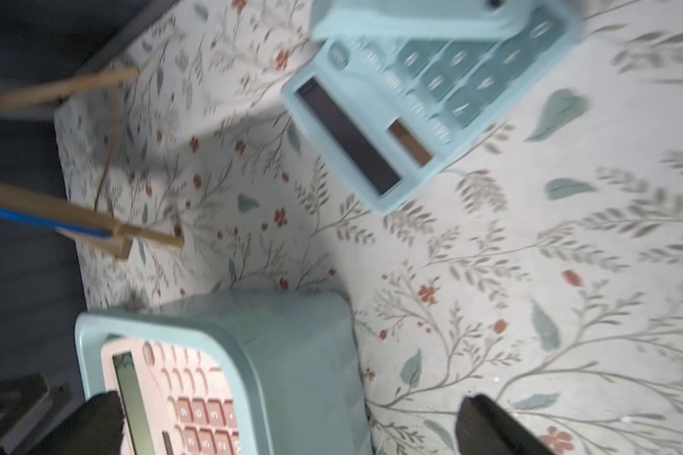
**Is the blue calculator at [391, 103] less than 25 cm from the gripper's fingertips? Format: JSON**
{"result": true}

